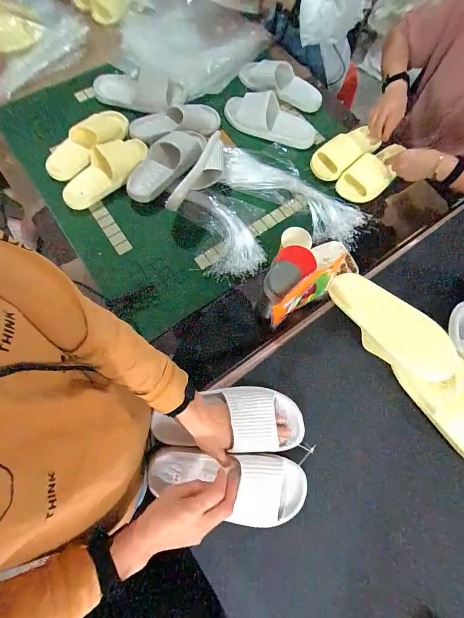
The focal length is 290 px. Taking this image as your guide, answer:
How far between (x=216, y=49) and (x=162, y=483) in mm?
1114

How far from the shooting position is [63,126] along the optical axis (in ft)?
2.583

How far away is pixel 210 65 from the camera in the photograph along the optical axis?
94.1 cm

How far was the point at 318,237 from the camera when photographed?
30.48 inches

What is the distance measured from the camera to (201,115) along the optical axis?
0.837 metres

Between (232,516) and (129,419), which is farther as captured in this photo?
(232,516)

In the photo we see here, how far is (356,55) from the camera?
1348mm

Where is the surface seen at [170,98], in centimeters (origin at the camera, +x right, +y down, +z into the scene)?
(-17.3, -59.1, 82.2)

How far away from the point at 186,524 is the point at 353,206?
77.5 cm

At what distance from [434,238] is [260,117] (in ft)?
1.865

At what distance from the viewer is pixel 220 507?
1.311ft

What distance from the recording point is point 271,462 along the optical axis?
0.485m

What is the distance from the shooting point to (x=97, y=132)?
0.752m

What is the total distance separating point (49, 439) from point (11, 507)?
2.34 inches

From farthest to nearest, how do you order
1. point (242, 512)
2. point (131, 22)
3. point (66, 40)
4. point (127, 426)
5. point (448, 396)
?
1. point (131, 22)
2. point (66, 40)
3. point (448, 396)
4. point (242, 512)
5. point (127, 426)

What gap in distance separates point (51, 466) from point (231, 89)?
3.075 feet

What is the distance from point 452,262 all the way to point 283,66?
70.5cm

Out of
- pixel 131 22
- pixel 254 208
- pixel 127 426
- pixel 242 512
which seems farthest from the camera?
pixel 131 22

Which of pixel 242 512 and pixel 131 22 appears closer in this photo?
pixel 242 512

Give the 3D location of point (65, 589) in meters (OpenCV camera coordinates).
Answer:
(-0.183, 0.308, 0.322)

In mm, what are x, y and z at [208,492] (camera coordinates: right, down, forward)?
(-33, 258, 412)

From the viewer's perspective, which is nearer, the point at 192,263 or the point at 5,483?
the point at 5,483

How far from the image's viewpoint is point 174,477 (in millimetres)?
493
